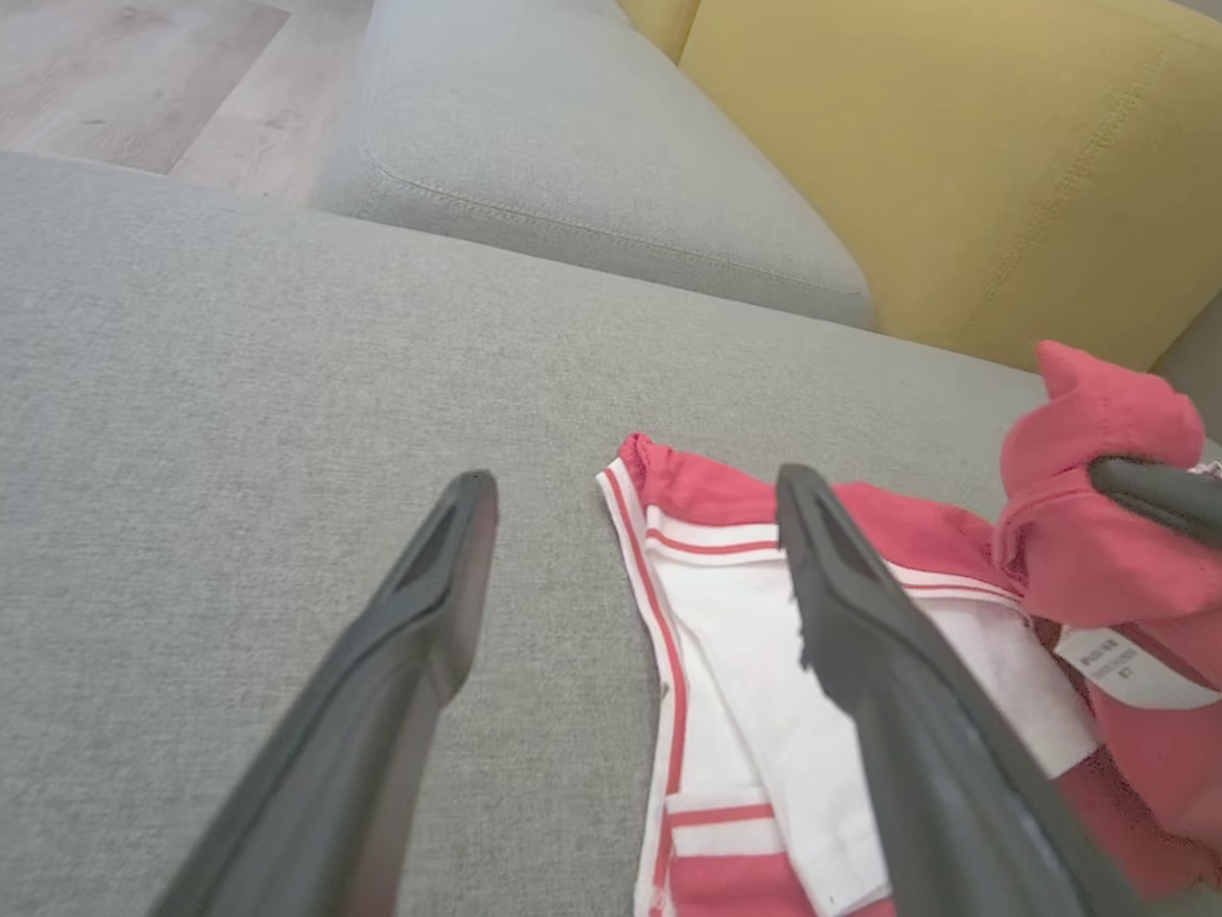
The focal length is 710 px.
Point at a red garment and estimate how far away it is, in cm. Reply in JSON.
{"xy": [1104, 569], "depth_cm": 17.1}
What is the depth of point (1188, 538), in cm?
16.3
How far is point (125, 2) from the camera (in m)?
1.62
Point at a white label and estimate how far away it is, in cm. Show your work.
Pixel: (1111, 660)
Endpoints: (1063, 633), (1189, 709)
Size in pixels = √((1189 − 1063)² + (709 − 633)²) = 147 px
Actual size ≈ 3.8 cm
Distance = focal length × actual size / size in pixels = 710 × 3.8 / 147 = 18.4 cm
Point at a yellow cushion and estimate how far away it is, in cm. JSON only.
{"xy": [1033, 132], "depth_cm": 65.9}
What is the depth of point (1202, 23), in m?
0.62
